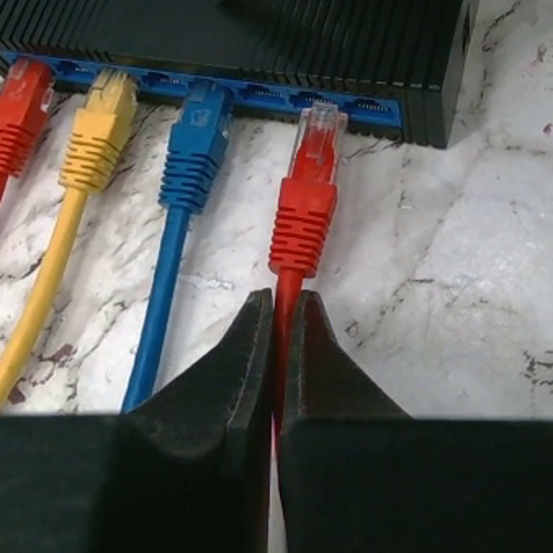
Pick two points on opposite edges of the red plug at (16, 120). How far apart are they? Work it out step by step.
Real span ~ 3.3 cm
Endpoints: (4, 174), (31, 61)
Apparent span = sqrt((31 - 4)**2 + (174 - 61)**2) = 116 px
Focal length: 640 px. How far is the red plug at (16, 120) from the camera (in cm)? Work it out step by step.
Distance = focal length * real span / apparent span = 640 * 3.3 / 116 = 18.2 cm
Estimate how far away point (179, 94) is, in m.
0.179
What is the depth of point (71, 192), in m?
0.173
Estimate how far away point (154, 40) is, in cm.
16.6
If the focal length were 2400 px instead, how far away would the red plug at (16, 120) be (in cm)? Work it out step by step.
Distance = focal length * real span / apparent span = 2400 * 3.3 / 116 = 68.3 cm
